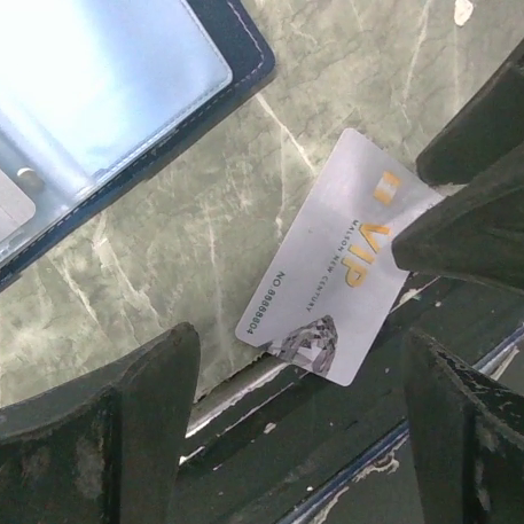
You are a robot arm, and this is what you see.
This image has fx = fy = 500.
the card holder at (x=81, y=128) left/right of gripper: left
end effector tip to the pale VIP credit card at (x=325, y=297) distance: 4.0 centimetres
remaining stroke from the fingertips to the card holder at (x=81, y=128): 3.2 centimetres
